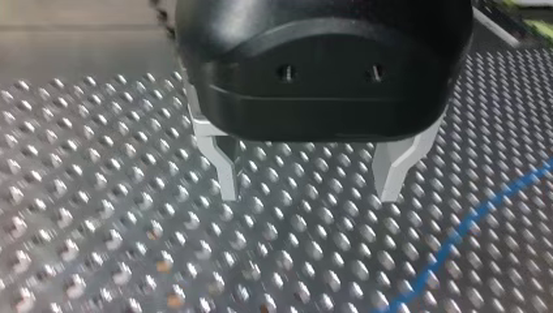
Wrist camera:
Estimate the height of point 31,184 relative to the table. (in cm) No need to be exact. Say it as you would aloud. Zero centimetres.
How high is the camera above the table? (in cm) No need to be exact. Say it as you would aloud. Nineteen centimetres.
